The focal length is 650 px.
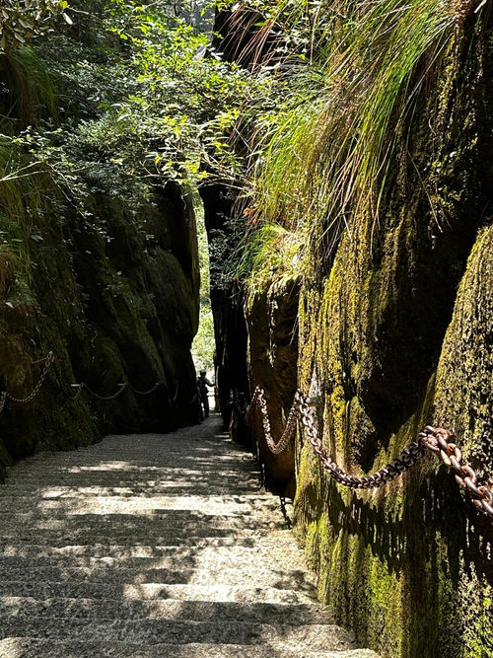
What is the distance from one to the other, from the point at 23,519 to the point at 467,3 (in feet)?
14.0

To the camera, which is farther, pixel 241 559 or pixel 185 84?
pixel 185 84

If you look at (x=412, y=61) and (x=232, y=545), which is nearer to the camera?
(x=412, y=61)

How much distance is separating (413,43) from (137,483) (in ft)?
17.1

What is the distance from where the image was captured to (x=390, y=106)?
2.50 meters

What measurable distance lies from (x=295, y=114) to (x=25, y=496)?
389 centimetres

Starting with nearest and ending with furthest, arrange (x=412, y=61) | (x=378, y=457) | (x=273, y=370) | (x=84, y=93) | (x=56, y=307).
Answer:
(x=412, y=61), (x=378, y=457), (x=273, y=370), (x=56, y=307), (x=84, y=93)

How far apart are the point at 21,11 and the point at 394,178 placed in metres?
3.49

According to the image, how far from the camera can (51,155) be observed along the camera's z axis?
311 inches

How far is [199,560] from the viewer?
3999 millimetres

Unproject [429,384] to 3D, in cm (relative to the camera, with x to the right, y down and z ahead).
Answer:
(66, 20, 238)

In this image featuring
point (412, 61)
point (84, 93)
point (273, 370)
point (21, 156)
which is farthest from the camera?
point (84, 93)

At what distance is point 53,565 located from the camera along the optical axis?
376 centimetres

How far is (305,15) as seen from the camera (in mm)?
4417

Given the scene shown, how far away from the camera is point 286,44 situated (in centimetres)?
560

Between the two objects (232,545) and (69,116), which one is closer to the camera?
(232,545)

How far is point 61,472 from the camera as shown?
7.02 metres

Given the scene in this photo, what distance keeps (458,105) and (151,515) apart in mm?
3873

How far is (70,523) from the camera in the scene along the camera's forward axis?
15.5 ft

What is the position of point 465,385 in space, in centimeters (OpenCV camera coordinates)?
(66, 17, 200)

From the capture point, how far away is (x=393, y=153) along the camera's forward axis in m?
2.58

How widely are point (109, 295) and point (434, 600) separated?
11332mm

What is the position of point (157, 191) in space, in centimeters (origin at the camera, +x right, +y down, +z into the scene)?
(-240, -369, 1733)
